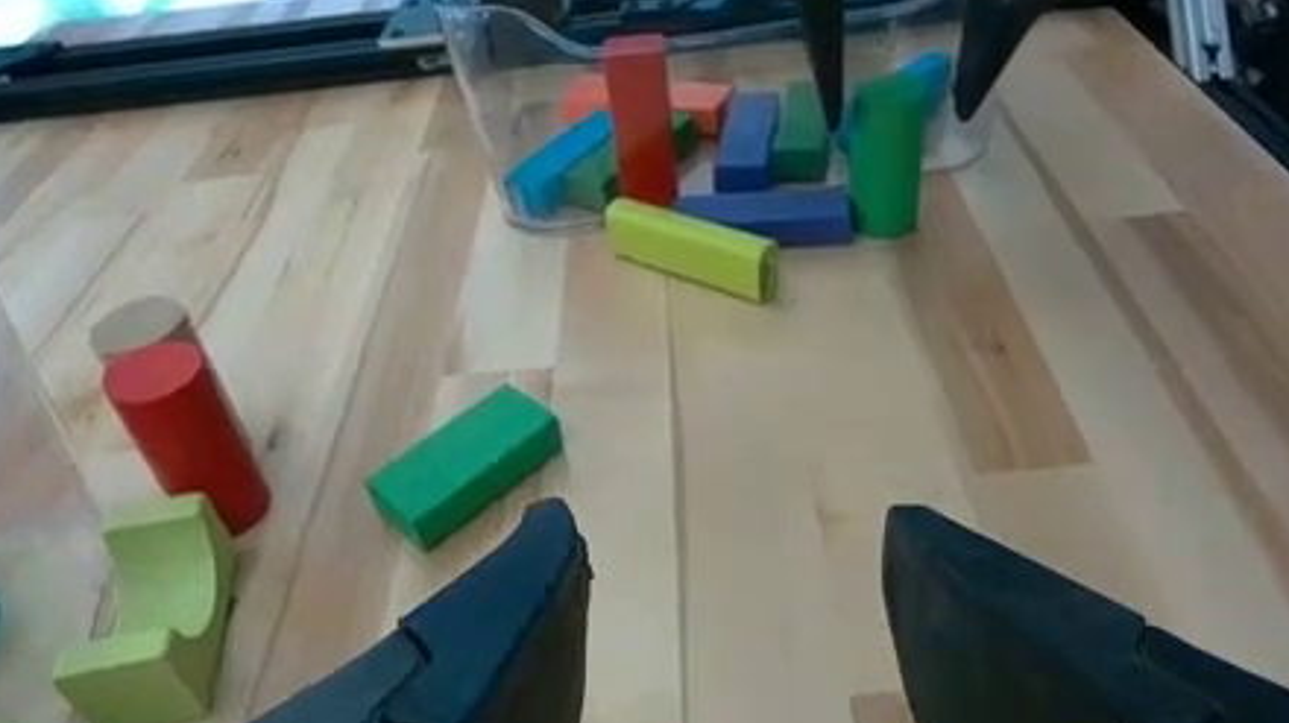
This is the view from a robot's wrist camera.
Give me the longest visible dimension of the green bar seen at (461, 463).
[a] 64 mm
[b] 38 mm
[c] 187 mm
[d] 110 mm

[a]

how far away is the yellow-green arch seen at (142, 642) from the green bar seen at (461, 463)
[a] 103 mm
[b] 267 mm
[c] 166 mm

[a]

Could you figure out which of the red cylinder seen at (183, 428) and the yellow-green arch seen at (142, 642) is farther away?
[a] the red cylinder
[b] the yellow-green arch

[a]

